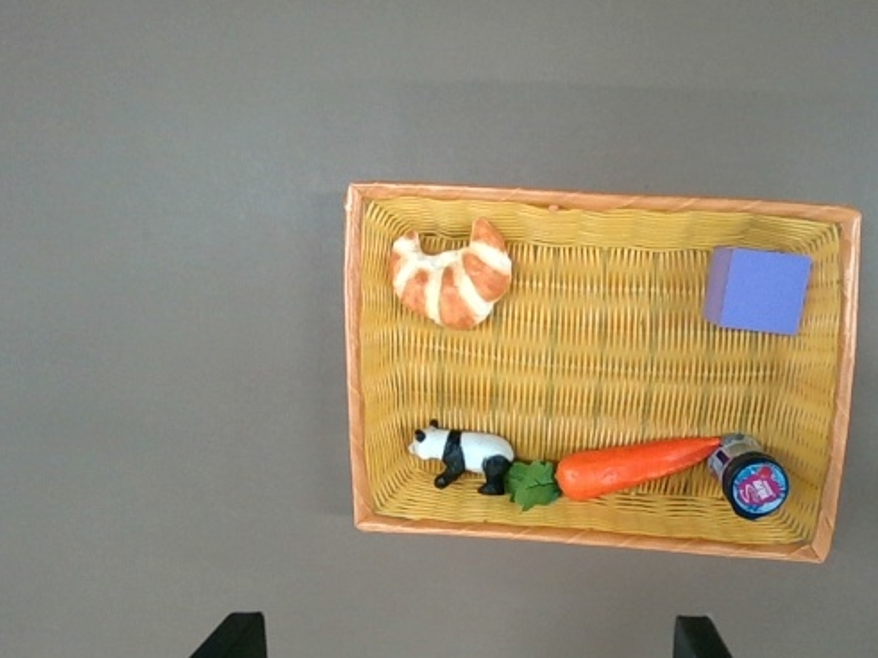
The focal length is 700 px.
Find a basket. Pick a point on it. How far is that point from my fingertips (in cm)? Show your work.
Where the fingertips would meet: pixel (470, 657), depth: about 16.4 cm
Basket: pixel (598, 353), depth: about 60.8 cm
Ahead = object depth - fingertip depth = 60.8 - 16.4 = 44.4 cm
Right of the fingertips: about 8.4 cm
Down from the fingertips: about -10.0 cm
Total distance = sqrt(ahead^2 + right^2 + down^2) = sqrt(44.4^2 + 8.4^2 + (-10.0)^2) = 46.3 cm
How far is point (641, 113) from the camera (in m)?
0.575
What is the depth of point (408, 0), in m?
0.571
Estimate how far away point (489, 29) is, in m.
0.571
